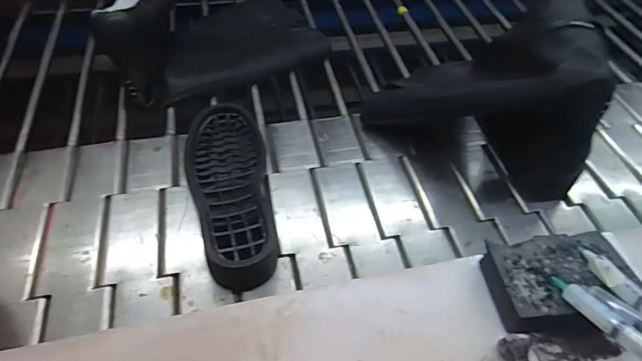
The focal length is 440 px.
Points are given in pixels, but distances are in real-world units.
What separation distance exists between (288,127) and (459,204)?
26.4cm

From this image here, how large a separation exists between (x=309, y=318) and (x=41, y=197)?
0.377 m

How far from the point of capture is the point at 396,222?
1.768ft

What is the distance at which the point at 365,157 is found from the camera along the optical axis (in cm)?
61.4

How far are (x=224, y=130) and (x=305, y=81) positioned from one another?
480 mm

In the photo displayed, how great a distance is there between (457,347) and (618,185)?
0.379 m

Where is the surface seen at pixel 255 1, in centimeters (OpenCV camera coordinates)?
(-12.7, -34.9, 87.2)

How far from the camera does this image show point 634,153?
630 millimetres

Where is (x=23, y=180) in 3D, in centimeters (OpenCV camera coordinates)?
(-37.3, 0.1, 56.4)

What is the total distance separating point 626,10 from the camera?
3.440 ft

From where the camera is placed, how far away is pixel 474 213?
22.14 inches

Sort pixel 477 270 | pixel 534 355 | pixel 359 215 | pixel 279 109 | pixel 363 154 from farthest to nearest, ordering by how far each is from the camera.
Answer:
pixel 279 109, pixel 363 154, pixel 359 215, pixel 477 270, pixel 534 355

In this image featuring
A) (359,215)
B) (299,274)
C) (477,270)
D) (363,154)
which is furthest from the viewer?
(363,154)

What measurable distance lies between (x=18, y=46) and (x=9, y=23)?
0.063 m

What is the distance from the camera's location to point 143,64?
64.5cm

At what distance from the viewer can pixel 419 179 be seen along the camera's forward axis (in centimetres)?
58.8

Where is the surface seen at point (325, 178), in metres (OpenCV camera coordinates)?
(0.007, -0.002, 0.588)

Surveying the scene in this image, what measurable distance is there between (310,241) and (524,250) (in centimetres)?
23.0

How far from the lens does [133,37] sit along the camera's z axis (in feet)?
2.057

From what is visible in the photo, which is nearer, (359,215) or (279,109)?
(359,215)

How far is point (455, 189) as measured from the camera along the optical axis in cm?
59.1

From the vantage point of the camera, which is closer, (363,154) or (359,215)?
(359,215)

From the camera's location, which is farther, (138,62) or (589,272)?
(138,62)
